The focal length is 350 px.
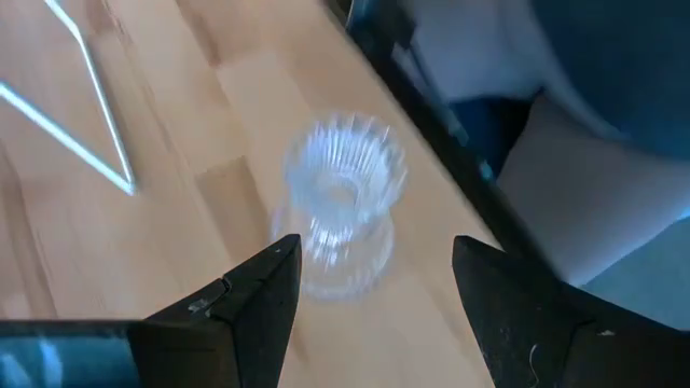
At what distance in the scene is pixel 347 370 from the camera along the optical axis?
0.571 ft

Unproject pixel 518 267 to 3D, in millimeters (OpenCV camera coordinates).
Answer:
(40, 17, 81)

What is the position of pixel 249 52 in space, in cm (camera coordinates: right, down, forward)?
(-6.8, -10.0, 24.1)

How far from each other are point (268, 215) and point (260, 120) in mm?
64

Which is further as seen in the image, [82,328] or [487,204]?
[487,204]

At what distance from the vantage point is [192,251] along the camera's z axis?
0.19 m

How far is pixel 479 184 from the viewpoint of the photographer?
0.22m

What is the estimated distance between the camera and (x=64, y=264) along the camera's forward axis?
0.591ft

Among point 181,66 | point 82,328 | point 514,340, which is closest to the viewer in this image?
point 82,328

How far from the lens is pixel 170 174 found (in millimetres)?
203

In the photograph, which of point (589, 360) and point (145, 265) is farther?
point (145, 265)

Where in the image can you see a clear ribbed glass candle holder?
(344,205)

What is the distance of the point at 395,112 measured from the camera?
0.23 m

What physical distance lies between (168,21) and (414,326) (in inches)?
10.22

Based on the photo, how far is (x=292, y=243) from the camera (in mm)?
99

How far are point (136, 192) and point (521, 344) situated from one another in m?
0.20

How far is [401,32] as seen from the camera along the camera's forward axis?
221mm

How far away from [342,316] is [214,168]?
0.370 ft
